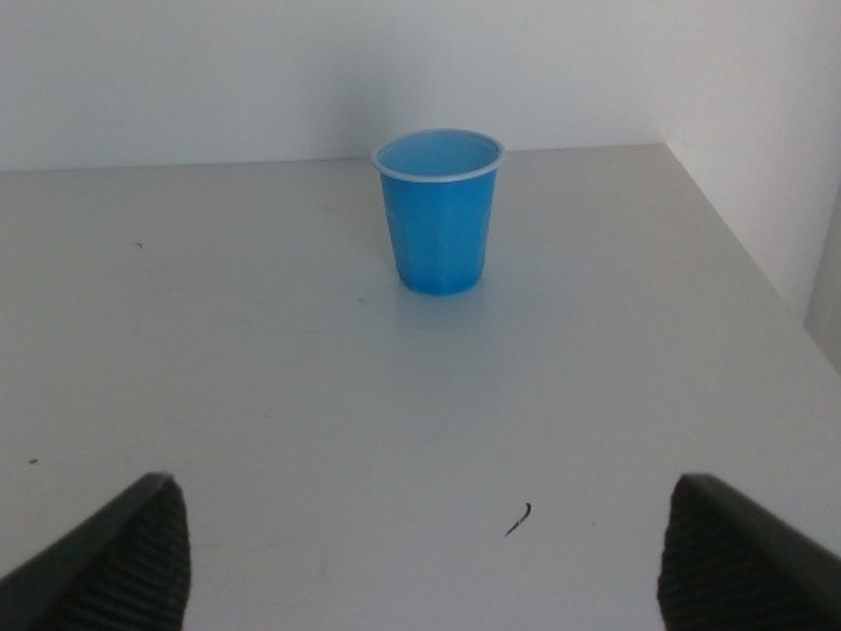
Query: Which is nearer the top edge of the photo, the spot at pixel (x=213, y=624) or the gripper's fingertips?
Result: the gripper's fingertips
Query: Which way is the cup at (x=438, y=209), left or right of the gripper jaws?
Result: right
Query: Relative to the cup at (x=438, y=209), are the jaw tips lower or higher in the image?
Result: lower
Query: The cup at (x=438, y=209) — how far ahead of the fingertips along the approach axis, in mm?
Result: 300 millimeters
